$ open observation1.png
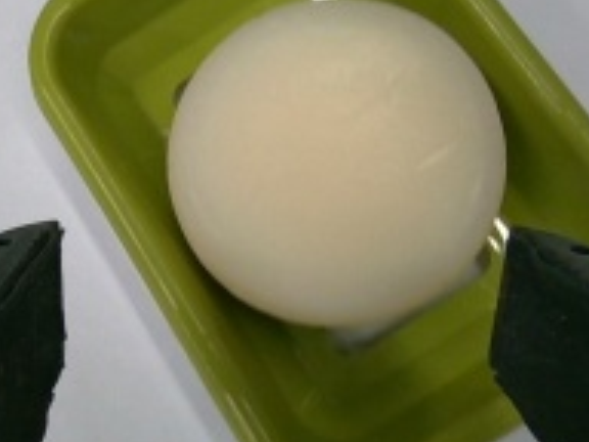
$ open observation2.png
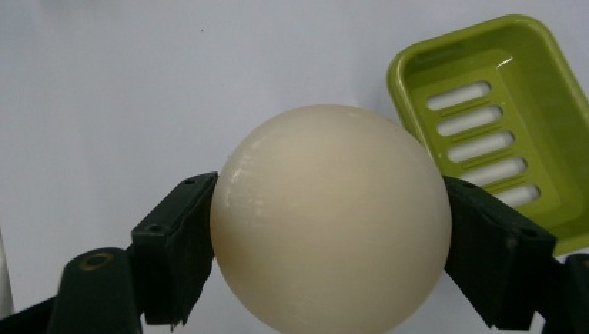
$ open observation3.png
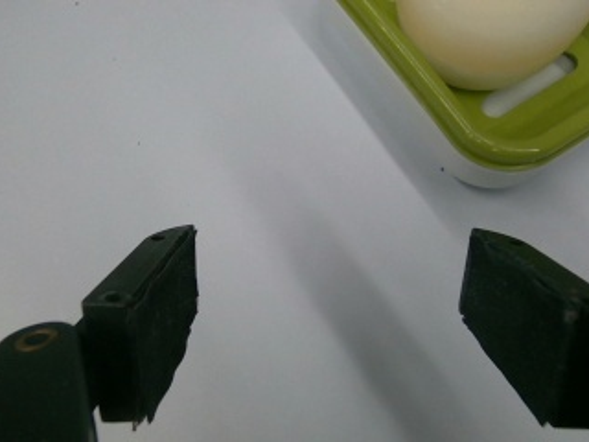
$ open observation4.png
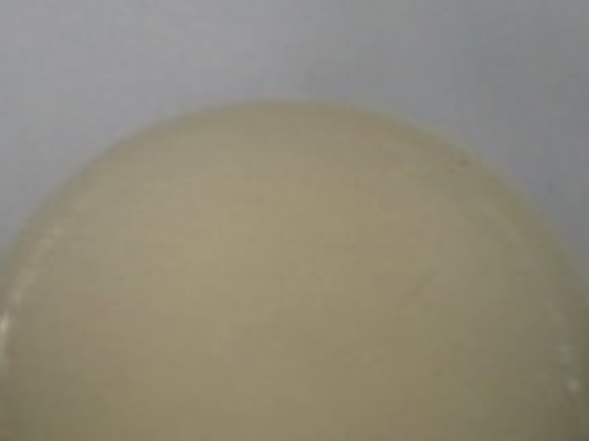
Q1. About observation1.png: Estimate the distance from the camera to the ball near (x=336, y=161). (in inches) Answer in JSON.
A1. {"value_in": 5.0}

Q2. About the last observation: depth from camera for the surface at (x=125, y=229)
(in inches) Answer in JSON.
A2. {"value_in": 3.4}

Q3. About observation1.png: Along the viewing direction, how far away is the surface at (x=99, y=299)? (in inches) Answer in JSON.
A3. {"value_in": 6.6}

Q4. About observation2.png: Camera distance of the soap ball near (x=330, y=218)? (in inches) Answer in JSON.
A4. {"value_in": 3.0}

